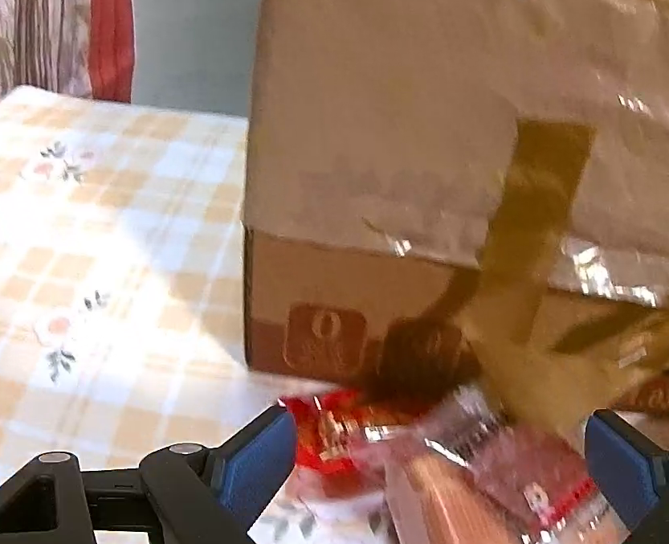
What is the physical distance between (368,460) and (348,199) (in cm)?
10.1

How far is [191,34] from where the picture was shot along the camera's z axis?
44.37 inches

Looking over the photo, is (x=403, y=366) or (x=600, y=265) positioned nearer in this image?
(x=600, y=265)

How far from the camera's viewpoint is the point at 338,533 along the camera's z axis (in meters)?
0.234

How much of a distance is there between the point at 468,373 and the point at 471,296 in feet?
0.167

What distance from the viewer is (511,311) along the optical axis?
0.778 feet

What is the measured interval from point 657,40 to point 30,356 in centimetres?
31.6

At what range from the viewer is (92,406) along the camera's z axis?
269 millimetres

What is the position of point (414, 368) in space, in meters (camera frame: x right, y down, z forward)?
(0.037, 0.046, 0.280)

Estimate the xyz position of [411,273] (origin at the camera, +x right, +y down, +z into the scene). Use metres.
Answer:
(0.032, 0.001, 0.245)

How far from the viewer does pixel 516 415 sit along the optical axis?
0.221 m

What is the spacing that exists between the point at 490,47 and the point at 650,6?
0.056 m

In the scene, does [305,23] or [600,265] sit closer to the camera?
[305,23]

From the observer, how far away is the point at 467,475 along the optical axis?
20.6 centimetres

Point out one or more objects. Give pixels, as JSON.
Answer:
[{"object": "clear-wrapped red snack packet", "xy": [516, 479]}]

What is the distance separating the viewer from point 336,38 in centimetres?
18.8

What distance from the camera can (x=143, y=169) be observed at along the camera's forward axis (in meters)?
0.433
